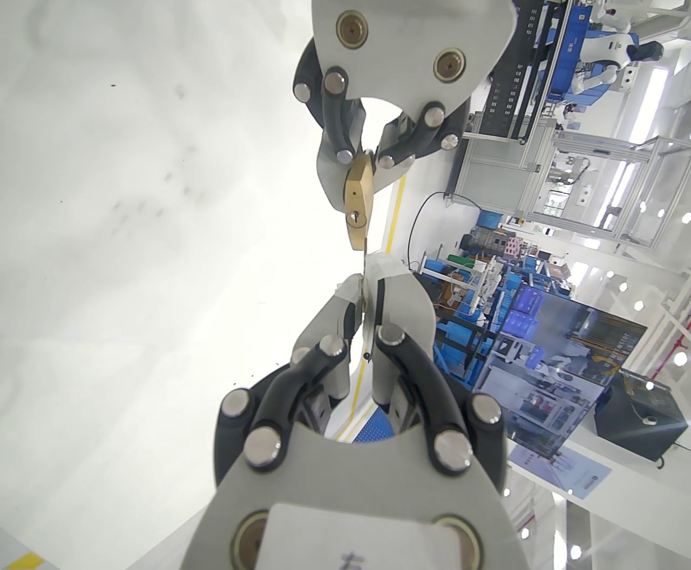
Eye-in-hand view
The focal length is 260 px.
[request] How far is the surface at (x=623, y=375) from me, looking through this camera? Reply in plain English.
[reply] The camera is 2.07 m from the surface at (x=623, y=375).
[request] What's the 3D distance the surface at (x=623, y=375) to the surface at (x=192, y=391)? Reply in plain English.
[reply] Approximately 3.24 m.
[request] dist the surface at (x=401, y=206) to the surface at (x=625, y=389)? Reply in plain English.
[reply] It's about 2.57 m.
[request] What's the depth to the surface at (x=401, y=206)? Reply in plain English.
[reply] I'd estimate 2.28 m.
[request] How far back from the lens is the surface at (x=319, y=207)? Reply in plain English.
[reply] About 0.36 m.
